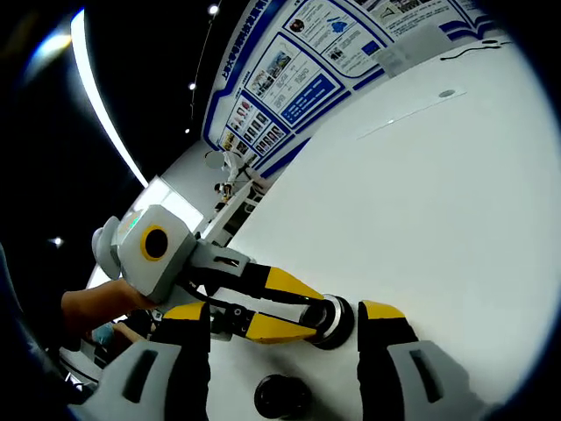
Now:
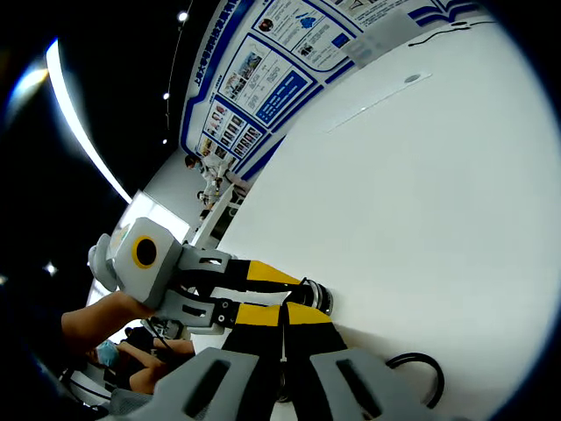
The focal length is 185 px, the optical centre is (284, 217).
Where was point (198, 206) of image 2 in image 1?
[214, 198]
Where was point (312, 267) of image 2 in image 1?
[332, 279]
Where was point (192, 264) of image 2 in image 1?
[205, 262]
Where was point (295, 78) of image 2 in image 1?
[323, 81]
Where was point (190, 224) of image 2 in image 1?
[204, 215]
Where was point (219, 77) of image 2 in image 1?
[247, 73]
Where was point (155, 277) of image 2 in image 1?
[163, 271]
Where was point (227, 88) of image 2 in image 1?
[254, 84]
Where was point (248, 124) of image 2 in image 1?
[272, 123]
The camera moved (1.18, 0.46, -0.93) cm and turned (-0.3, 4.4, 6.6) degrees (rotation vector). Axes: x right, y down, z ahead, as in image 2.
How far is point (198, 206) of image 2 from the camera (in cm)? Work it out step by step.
Same point in image 1: (214, 198)
Lens distortion: too large to triangulate
Depth by eye ≈ 384.6 cm
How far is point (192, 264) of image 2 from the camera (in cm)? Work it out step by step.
Same point in image 1: (205, 262)
Lens distortion: too large to triangulate
Depth by eye ≈ 16.3 cm
